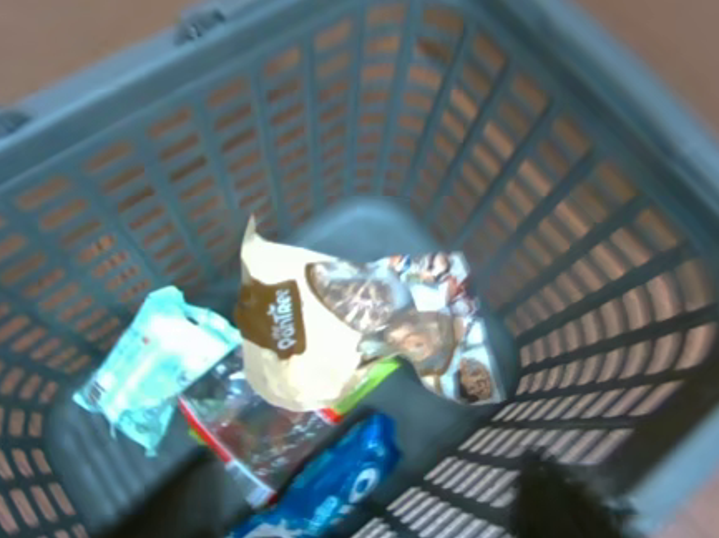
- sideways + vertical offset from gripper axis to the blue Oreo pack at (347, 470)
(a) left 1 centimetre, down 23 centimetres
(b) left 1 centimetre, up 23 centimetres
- a
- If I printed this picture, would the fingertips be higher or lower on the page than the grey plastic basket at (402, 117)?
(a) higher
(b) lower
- b
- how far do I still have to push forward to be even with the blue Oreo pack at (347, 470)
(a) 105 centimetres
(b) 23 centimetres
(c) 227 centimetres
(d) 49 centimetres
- b
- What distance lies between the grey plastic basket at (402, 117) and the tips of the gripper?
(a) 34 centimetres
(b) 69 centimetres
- a
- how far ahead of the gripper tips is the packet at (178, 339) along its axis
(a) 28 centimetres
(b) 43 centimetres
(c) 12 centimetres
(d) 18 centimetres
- a
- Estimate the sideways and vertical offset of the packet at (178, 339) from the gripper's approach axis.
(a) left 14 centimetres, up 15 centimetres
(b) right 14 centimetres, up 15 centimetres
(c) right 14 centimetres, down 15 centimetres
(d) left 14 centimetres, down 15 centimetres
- d
